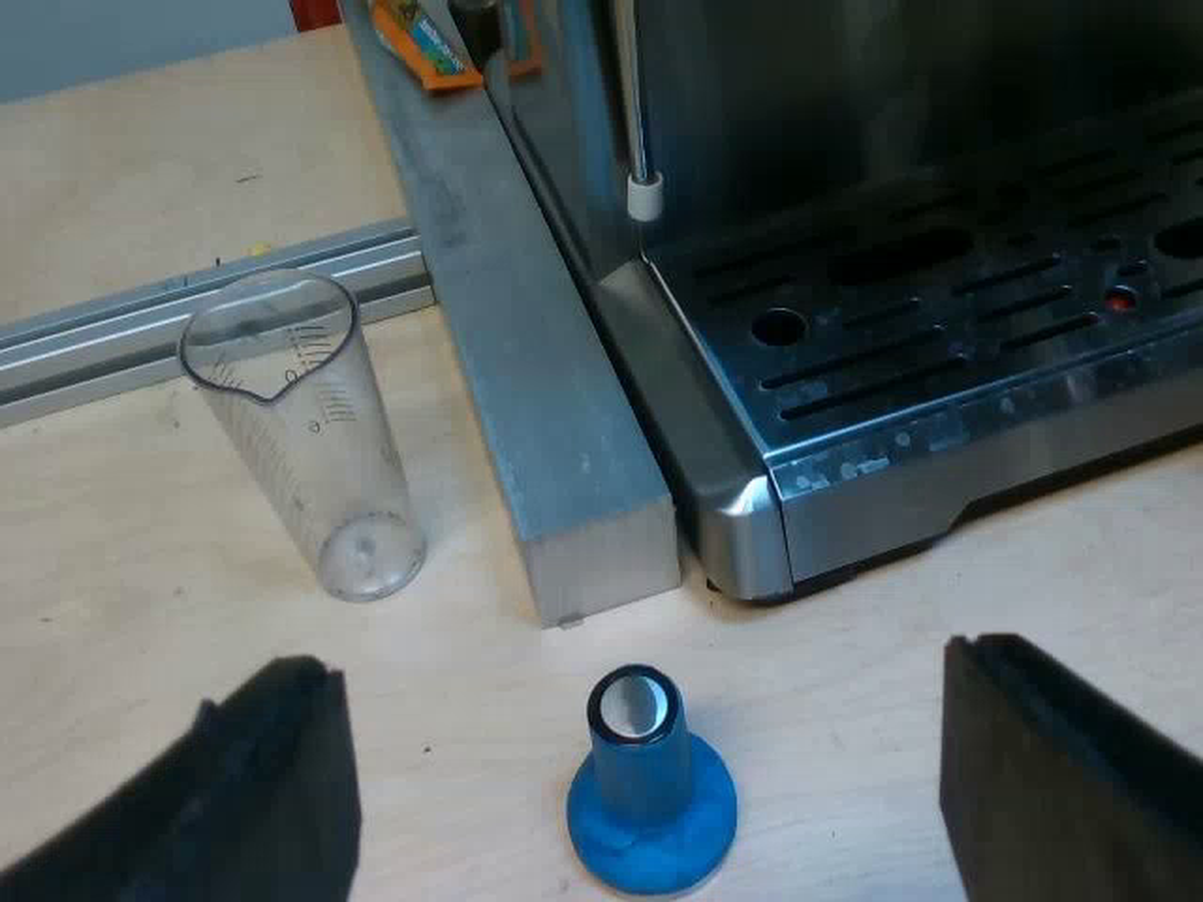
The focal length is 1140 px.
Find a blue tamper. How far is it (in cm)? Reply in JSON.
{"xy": [649, 799], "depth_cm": 30.7}
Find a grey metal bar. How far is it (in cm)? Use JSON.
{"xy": [536, 395], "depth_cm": 39.7}
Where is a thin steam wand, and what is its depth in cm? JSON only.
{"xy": [641, 132], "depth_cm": 38.6}
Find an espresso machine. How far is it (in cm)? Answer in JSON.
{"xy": [903, 433], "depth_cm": 36.4}
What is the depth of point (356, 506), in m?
0.372
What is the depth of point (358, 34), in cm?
57.5
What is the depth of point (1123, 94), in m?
0.458
